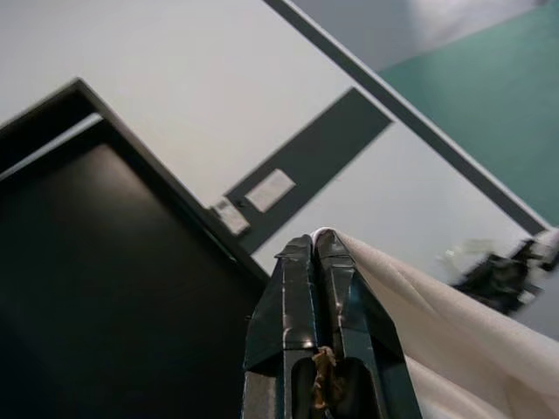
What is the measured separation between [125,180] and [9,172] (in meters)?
0.400

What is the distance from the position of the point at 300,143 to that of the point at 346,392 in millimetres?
1203

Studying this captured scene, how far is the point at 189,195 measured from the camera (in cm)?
117.0

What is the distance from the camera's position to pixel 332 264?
8.2cm

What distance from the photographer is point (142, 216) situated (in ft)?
3.884

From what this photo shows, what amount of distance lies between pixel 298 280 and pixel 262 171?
3.731ft

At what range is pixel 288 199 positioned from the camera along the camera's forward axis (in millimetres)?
1180

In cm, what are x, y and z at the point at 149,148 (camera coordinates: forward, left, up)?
(122.6, 45.5, 18.6)

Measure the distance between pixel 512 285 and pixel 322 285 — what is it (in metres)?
1.147

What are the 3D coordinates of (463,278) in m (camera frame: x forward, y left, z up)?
(1.105, -0.581, -0.241)

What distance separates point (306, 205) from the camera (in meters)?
1.176

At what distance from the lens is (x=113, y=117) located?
4.014 feet

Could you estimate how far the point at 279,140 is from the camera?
124.2 centimetres

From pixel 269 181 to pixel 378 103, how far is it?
19.98 inches

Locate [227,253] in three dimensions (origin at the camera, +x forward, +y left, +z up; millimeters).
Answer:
(1155, 172, -169)

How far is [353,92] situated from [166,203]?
0.790m

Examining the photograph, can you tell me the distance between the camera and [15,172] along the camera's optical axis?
1.205m

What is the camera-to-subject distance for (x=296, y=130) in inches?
49.41
